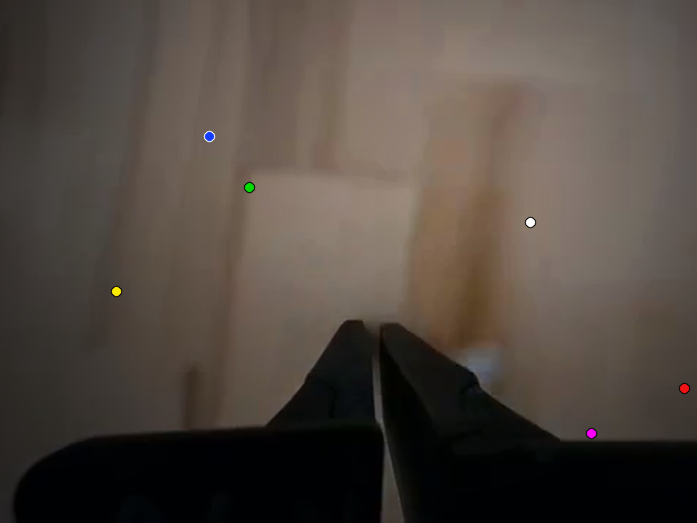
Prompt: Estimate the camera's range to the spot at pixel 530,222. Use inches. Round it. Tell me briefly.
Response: 4 inches from the camera.

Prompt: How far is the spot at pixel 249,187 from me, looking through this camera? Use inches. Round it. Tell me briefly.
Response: Around 4 inches.

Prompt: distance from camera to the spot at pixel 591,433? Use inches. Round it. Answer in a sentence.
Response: It's roughly 4 inches from the lens.

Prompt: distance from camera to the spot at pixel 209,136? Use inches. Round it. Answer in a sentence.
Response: That's 4 inches.

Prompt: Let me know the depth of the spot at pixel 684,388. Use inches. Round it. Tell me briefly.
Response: Looks like 4 inches.

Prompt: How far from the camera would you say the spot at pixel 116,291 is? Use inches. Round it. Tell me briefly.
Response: Estimated at 5 inches.

